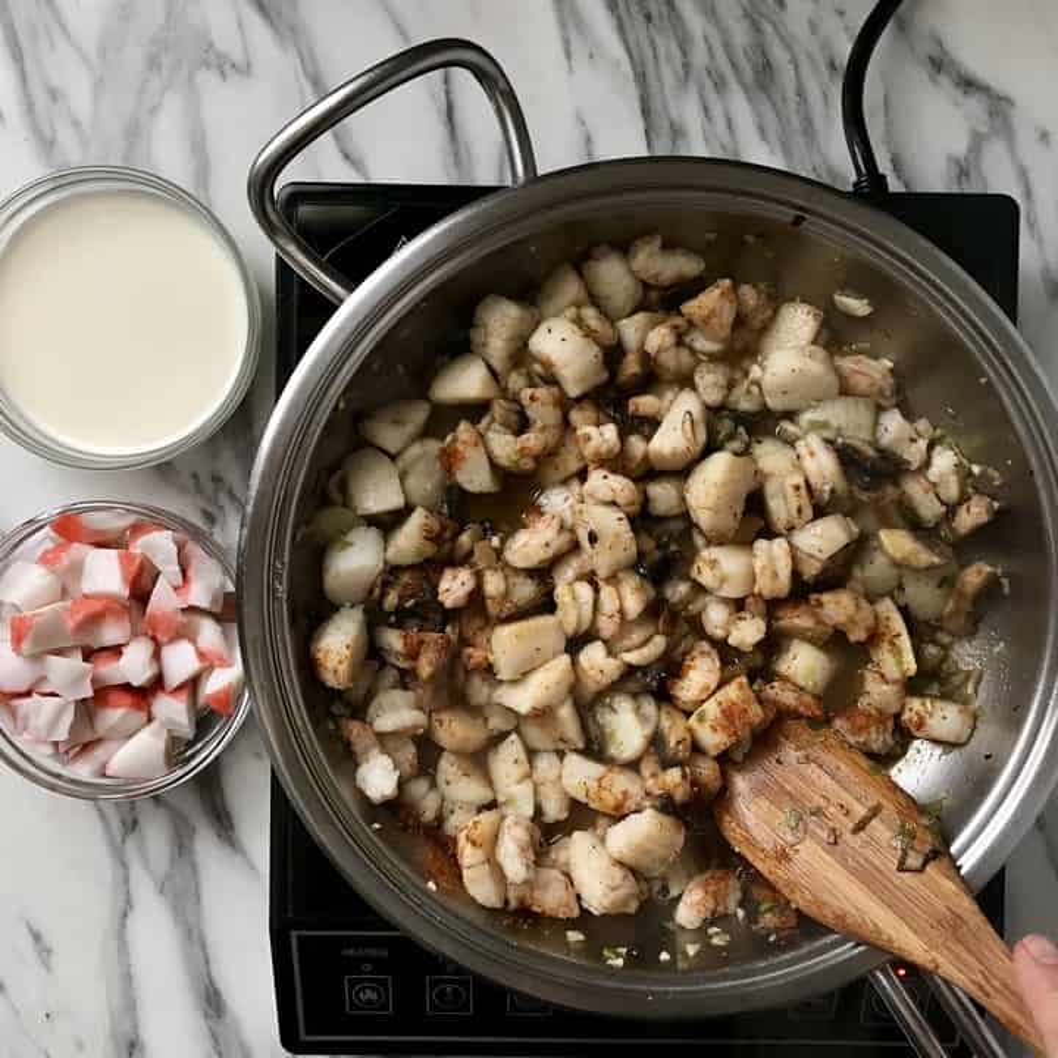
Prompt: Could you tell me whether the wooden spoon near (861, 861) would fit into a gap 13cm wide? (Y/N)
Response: Y

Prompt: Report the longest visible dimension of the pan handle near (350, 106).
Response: 9.9cm

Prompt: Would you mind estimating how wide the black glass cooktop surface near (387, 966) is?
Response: 28.6cm

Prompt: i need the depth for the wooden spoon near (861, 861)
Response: 79.2cm

